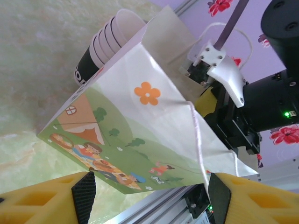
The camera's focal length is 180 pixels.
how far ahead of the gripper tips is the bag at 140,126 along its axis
It's 9.4 cm.

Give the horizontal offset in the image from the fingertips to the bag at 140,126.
Probably 1.2 cm to the left.

